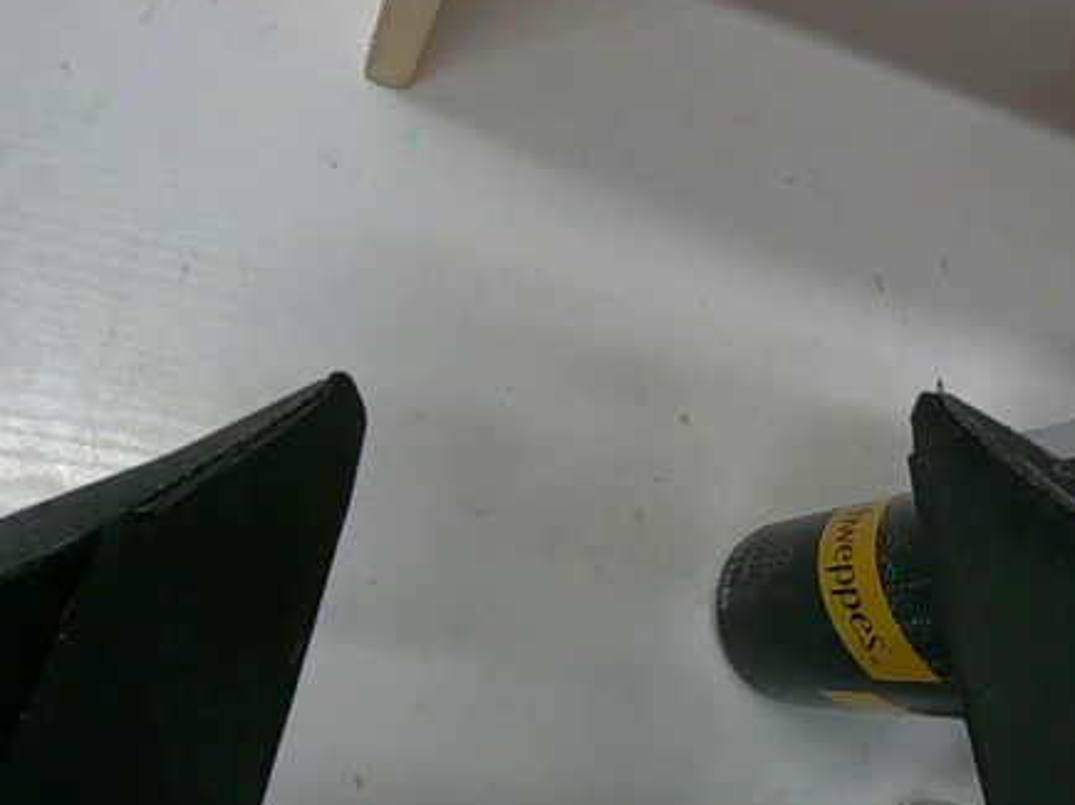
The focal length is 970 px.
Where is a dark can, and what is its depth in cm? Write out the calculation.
Pixel: (826, 608)
Edge pixels: (805, 515), (847, 706)
Size in pixels = sqrt((847 - 805)^2 + (706 - 515)^2) = 196 px
True size ≈ 5.2 cm
Depth = focal length * true size / size in pixels = 970 * 5.2 / 196 = 25.7 cm
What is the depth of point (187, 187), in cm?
28.0
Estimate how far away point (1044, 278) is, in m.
0.42
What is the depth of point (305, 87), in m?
0.30
